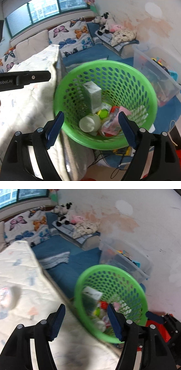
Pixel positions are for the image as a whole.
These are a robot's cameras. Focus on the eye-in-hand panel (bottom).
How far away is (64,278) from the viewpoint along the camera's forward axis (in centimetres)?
60.8

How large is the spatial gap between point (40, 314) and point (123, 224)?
0.908 metres

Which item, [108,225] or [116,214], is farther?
[108,225]

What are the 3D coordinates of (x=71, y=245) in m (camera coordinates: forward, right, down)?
(0.909, -0.213, -0.389)

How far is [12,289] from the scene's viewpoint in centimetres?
16.8

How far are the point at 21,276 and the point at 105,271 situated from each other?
299mm

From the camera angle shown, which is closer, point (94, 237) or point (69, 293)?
point (69, 293)

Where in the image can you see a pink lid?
(4,297)

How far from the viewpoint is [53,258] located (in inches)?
27.78

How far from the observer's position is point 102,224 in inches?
31.92

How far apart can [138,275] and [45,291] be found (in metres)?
0.571

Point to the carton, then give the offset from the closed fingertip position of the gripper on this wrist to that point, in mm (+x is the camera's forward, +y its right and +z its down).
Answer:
[91, 293], offset (163, 11, 7)

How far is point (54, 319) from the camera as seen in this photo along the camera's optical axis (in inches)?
2.95

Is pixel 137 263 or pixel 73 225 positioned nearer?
pixel 137 263

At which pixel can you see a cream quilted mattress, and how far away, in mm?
[16,279], 190 mm

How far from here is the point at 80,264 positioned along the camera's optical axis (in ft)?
2.392

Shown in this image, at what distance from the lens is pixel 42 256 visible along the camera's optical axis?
2.334ft

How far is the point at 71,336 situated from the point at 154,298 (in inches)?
39.72

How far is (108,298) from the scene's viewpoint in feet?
1.421

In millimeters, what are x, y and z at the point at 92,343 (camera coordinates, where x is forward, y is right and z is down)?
(148, 7, 137)
